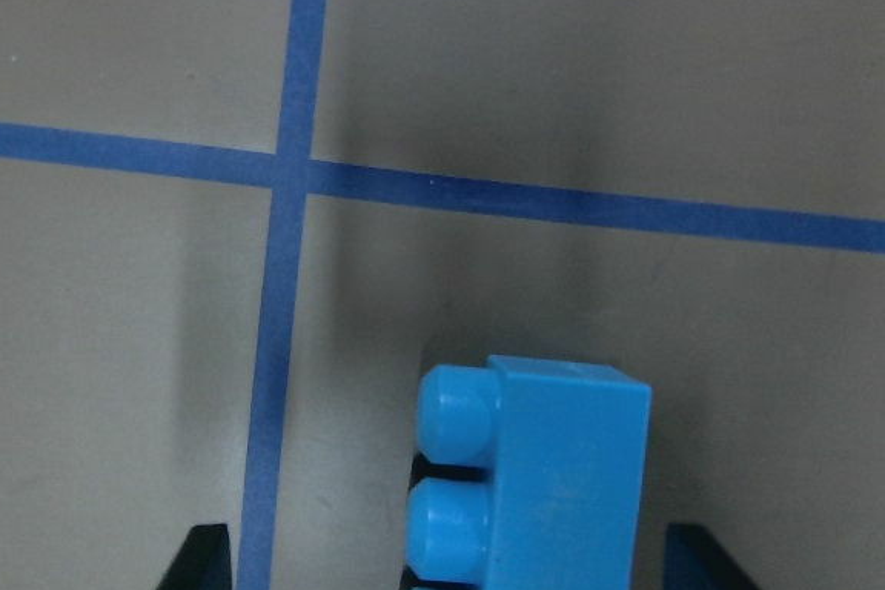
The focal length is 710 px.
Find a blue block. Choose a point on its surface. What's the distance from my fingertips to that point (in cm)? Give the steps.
Where the fingertips would meet: pixel (452, 535), depth ≈ 16.0 cm
Blue block: pixel (538, 536), depth ≈ 18.2 cm
Forward = object depth − fingertip depth = 18.2 − 16.0 = 2.2 cm
Right of the fingertips ≈ 2.4 cm
Down from the fingertips ≈ 0.8 cm
Distance = √(forward² + right² + down²) = √(2.2² + 2.4² + 0.8²) = 3.4 cm
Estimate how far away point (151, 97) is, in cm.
20.4
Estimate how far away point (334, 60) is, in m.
0.205
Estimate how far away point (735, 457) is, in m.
0.215
